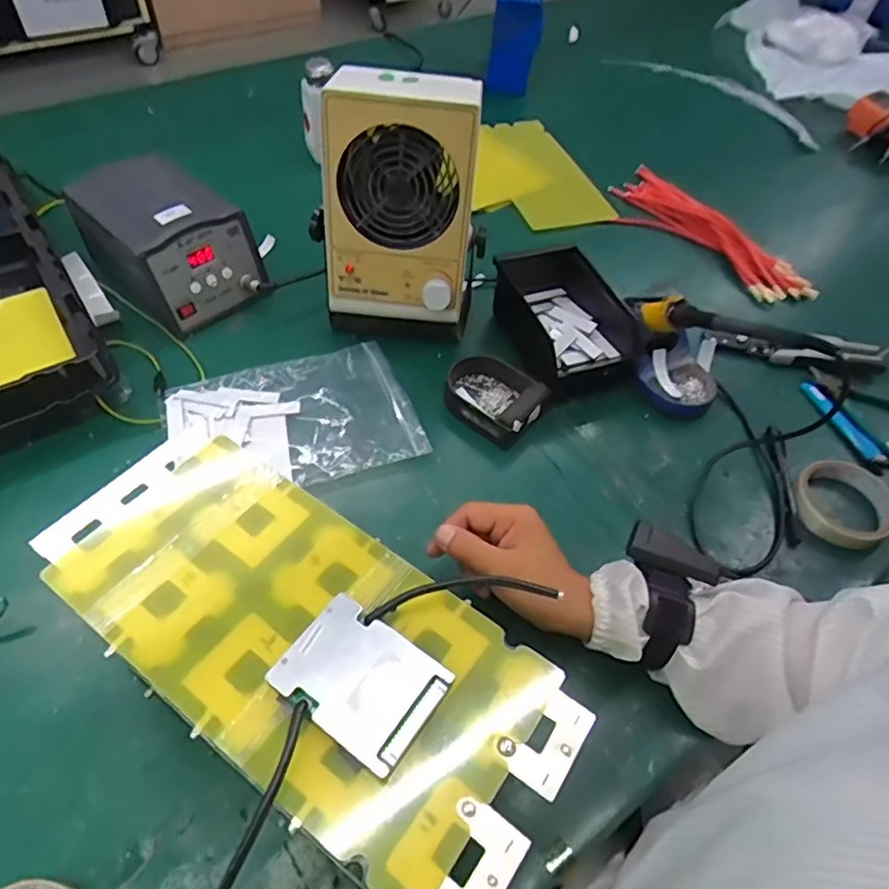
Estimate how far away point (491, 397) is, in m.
0.634
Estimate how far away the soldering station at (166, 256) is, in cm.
69.8
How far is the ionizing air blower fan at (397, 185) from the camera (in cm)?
63.6
